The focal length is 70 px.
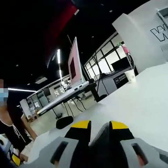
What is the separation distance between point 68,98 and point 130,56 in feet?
8.02

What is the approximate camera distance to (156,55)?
1.21 meters

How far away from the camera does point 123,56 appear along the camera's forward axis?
2950mm

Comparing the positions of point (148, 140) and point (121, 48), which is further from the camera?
point (121, 48)

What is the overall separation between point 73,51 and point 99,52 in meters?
4.51

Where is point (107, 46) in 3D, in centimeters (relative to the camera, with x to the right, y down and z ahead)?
(122.2, -208.3, 358.9)

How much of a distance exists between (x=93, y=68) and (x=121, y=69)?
3.56 m

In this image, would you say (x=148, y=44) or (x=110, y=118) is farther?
(x=148, y=44)

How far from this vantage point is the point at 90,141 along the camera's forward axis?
14.3cm

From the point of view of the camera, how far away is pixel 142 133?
8.2 cm

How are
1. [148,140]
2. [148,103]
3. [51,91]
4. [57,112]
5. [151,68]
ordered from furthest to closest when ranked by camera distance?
[51,91] → [57,112] → [151,68] → [148,103] → [148,140]

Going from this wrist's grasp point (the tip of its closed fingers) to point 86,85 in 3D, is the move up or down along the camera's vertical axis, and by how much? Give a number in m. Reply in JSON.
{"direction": "up", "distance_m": 0.056}

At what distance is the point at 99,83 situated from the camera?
246.1cm

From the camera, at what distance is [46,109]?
0.841ft

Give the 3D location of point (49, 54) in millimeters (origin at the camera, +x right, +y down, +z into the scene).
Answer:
(-295, -239, 524)

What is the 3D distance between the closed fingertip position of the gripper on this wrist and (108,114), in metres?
0.13

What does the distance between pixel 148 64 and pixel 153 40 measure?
2.618 feet

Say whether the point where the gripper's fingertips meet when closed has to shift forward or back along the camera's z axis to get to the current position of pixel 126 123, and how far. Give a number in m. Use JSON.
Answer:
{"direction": "forward", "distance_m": 0.020}

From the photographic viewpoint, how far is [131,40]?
1691mm

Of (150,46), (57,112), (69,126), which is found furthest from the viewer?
(57,112)

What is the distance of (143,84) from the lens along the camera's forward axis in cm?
29.7

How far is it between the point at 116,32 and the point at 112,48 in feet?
3.08

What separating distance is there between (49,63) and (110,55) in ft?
12.53

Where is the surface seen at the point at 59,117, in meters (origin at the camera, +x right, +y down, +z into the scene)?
(-1.224, 1.513, 3.104)

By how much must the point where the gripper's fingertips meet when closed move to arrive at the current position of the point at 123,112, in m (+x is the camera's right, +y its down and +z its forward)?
(0.085, 0.027, 0.071)

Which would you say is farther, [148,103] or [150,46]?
[150,46]

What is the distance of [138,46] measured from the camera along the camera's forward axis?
1.60 metres
